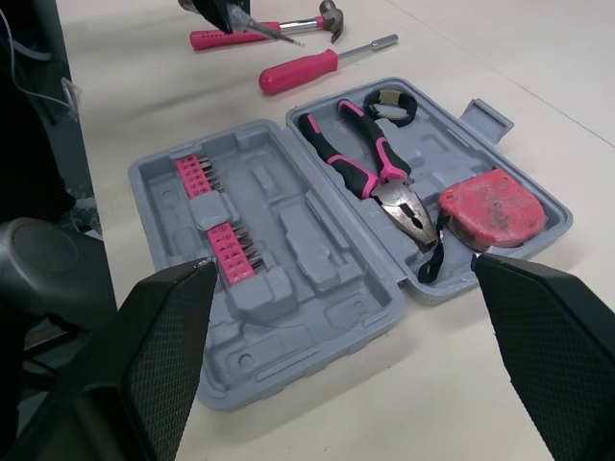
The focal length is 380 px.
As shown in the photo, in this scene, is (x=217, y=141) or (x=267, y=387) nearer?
(x=267, y=387)

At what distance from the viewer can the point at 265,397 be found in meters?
0.199

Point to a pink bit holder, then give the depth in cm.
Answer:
[226, 245], 24.1 cm

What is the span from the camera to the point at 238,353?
0.212 meters

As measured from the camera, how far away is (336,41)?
1.484 ft

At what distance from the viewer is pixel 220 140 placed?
0.992 ft

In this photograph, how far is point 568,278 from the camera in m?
0.074

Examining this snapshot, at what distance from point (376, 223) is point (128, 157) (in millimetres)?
227

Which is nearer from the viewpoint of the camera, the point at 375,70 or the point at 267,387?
the point at 267,387

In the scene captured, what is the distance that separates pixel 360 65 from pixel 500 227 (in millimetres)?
264

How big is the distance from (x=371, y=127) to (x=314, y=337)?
0.174 m

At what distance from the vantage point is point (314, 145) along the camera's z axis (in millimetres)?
299

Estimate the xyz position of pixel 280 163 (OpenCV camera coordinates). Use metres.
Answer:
(-0.023, -0.052, 0.303)

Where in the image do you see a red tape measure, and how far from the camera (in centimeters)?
(491, 206), 24.4 centimeters

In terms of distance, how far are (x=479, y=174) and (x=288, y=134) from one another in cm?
14.7

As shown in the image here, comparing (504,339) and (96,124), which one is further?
(96,124)

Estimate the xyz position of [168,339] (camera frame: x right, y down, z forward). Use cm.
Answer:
(-2.6, 2.0, 6.9)

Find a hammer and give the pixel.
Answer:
(278,31)

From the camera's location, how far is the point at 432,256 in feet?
0.780

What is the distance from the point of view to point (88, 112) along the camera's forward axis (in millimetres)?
376
